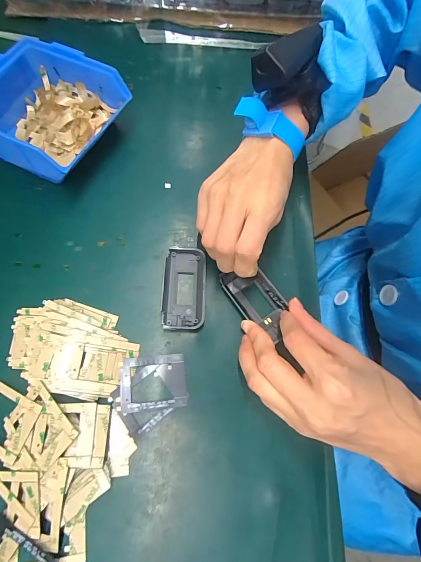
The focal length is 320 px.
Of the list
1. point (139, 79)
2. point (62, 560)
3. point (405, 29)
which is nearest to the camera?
point (62, 560)

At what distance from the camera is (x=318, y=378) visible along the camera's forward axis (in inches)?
8.41

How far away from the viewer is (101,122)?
1.068ft

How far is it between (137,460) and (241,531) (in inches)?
3.36

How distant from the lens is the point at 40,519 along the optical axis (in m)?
0.219

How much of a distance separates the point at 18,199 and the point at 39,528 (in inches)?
10.90

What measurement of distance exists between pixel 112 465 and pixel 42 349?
102mm

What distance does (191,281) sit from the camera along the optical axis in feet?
0.972

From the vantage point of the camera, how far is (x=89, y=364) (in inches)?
10.02

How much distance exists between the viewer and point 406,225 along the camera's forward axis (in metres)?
0.299

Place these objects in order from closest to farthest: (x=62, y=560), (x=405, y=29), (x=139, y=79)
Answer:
(x=62, y=560), (x=405, y=29), (x=139, y=79)

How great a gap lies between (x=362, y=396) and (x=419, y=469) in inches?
2.52

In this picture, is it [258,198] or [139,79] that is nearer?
[258,198]

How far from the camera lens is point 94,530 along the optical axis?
230 mm

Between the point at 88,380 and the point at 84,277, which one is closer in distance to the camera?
the point at 88,380

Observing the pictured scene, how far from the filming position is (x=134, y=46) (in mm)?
412

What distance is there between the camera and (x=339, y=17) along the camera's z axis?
0.265 m

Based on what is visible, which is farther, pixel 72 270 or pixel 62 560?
pixel 72 270

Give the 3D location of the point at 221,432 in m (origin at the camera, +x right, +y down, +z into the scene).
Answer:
(0.007, 0.113, 0.254)

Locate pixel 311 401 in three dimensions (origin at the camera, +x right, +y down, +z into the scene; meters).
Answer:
(0.063, 0.075, 0.216)

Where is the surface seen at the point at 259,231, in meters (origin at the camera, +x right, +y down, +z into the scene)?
(0.036, -0.038, 0.238)

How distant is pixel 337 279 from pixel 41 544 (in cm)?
38.7

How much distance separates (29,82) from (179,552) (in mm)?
461
